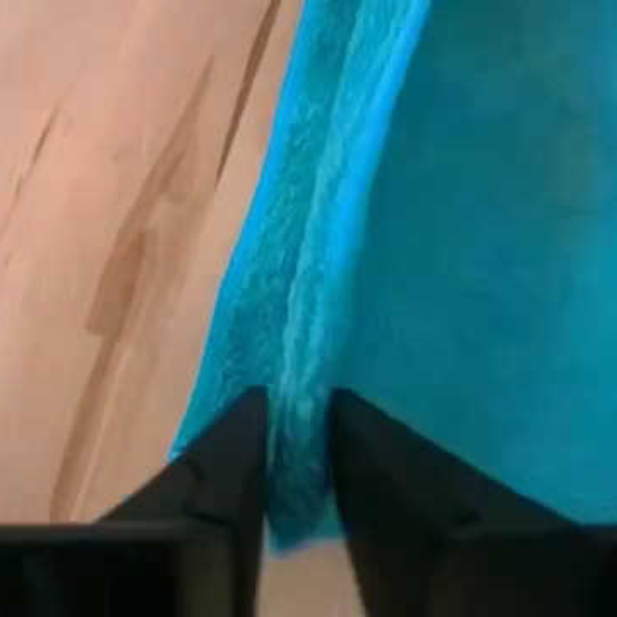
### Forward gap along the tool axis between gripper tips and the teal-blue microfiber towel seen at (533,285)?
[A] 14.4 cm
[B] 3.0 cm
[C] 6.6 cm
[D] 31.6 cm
[B]

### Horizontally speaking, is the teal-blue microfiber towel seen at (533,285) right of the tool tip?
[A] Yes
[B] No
[A]

